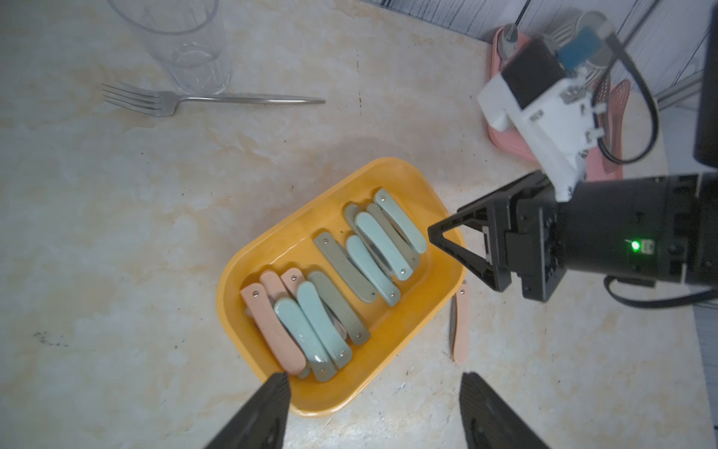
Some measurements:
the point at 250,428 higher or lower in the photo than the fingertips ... Lower.
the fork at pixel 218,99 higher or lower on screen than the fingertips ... Higher.
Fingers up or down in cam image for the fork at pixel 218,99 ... Up.
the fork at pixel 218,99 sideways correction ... Left: 0.170 meters.
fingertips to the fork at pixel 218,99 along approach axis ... 0.264 meters.
